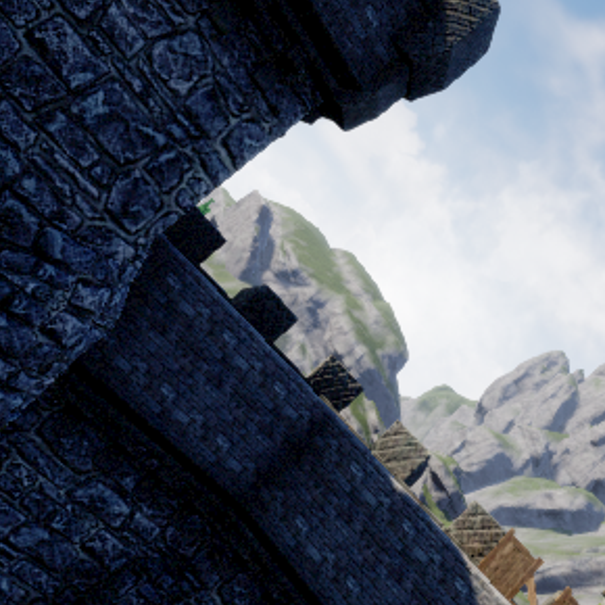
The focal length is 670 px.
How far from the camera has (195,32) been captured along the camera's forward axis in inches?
391

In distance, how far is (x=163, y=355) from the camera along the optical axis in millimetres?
13449

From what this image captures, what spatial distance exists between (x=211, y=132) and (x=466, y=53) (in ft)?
14.6

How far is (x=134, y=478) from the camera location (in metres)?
14.3

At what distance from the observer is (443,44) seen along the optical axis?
10426 millimetres

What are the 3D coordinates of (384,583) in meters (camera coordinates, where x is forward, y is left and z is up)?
(13.08, -1.70, -5.45)

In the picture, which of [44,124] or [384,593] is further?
[384,593]

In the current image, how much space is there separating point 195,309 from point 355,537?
5.50 meters

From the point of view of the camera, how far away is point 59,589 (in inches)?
567

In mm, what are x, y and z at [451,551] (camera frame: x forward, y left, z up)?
(12908, -2995, -4888)

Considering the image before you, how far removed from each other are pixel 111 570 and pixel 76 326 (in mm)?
6340

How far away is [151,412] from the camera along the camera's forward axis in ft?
44.6

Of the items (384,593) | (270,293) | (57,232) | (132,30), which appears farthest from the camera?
(270,293)

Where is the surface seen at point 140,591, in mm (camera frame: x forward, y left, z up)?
(14395, 3028, -5738)

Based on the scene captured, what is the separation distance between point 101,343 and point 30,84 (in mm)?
5110

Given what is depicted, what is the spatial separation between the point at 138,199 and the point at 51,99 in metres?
1.74

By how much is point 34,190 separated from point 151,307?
12.1ft

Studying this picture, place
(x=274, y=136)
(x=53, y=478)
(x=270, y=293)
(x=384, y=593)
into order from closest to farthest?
(x=274, y=136) < (x=384, y=593) < (x=53, y=478) < (x=270, y=293)

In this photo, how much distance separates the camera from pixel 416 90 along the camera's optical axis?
1139 cm

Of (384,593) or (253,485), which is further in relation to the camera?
(253,485)

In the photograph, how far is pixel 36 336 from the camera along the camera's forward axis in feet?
34.4

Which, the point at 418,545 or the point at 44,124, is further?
the point at 418,545

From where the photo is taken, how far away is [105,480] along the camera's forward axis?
14.2 meters
